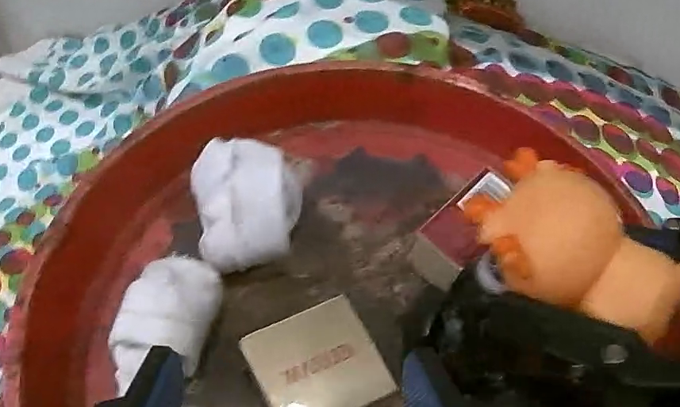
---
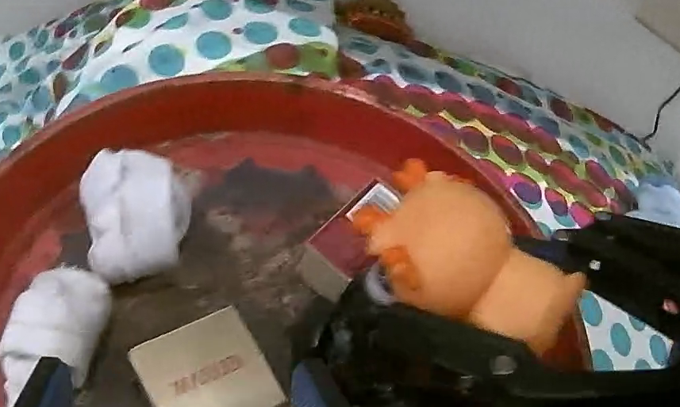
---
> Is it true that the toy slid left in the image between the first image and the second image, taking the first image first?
yes
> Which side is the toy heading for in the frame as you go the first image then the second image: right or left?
left
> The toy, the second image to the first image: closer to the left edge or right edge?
right edge
